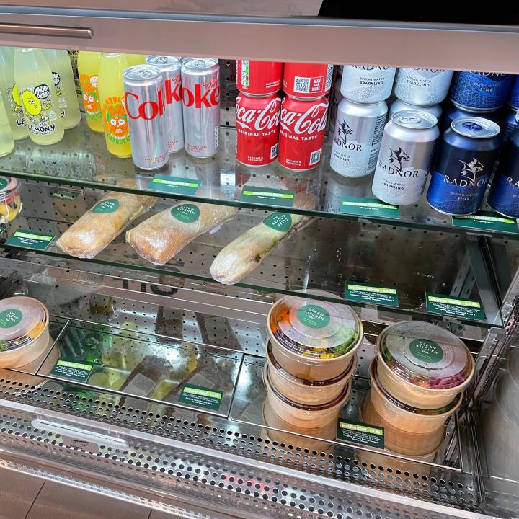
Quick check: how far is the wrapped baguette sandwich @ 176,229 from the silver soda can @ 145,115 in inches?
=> Roughly 8.4 in
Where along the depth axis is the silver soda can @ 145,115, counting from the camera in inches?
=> Roughly 39.6 in
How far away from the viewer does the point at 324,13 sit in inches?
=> Roughly 31.0 in
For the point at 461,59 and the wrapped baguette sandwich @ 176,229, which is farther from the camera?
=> The wrapped baguette sandwich @ 176,229
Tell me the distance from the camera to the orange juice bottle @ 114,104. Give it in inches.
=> Roughly 41.5 in
